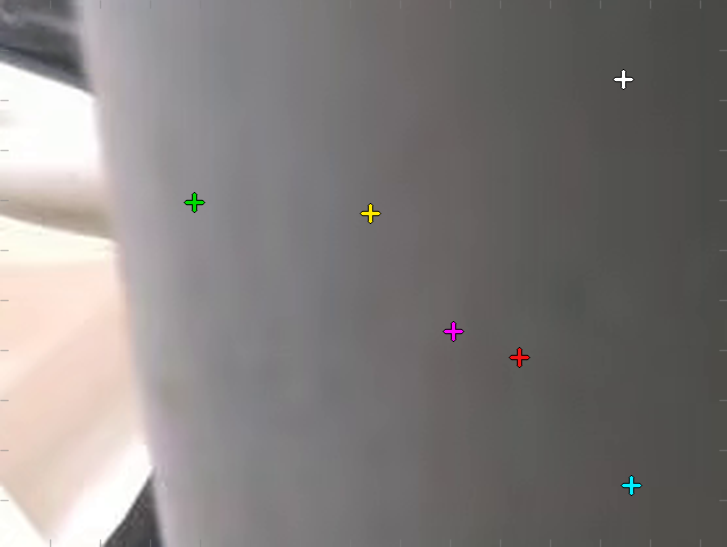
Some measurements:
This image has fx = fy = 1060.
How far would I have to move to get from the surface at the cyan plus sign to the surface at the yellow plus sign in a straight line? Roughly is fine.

2 cm

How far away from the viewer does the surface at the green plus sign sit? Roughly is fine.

5 cm

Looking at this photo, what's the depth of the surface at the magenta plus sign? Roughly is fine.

5 cm

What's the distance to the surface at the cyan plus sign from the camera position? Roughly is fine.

5 cm

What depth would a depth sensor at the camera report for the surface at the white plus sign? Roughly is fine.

5 cm

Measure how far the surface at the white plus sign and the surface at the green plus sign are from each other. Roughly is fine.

2 cm

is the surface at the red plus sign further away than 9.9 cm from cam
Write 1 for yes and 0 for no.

0

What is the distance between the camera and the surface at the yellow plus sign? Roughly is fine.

5 cm

